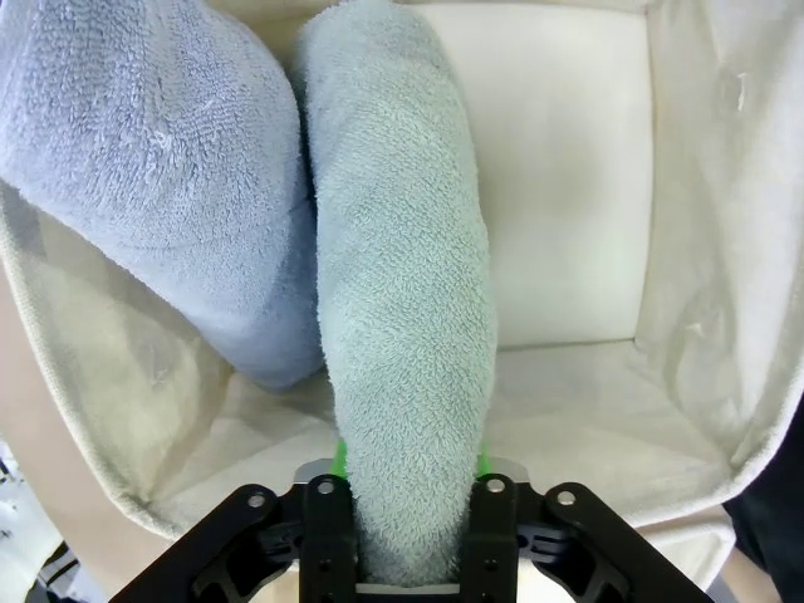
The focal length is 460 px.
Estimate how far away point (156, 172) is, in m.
0.103
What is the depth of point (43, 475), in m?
0.354
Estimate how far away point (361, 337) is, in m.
0.114
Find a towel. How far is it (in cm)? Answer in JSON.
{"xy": [406, 313], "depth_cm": 11.3}
